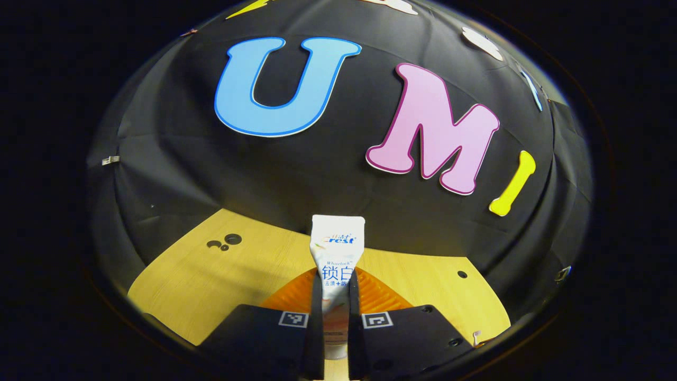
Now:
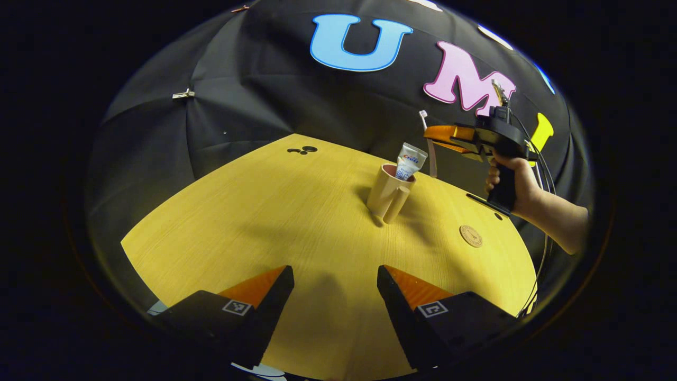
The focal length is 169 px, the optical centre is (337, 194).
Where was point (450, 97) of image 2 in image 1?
[406, 164]
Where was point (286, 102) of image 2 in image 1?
[205, 173]
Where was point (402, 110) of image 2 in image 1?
[336, 189]
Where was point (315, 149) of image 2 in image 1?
[239, 239]
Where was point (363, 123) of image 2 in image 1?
[288, 203]
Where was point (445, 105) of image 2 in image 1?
[397, 176]
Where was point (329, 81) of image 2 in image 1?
[243, 150]
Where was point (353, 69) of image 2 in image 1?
[265, 133]
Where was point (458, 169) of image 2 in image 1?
[413, 243]
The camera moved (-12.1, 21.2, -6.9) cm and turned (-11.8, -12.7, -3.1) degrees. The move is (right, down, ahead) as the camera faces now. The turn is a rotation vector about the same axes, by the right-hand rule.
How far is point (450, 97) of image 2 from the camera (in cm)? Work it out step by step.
In image 1: (406, 164)
Lens distortion: too large to triangulate
Depth ≈ 35.4 cm
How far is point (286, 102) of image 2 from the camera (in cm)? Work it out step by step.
In image 1: (205, 173)
Lens distortion: too large to triangulate
Depth ≈ 54.1 cm
